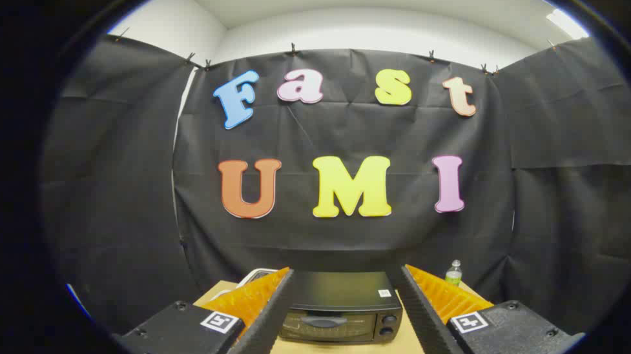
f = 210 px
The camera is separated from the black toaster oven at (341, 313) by 392 mm.
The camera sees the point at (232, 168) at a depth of 989 mm.
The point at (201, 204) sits 967 mm from the camera.
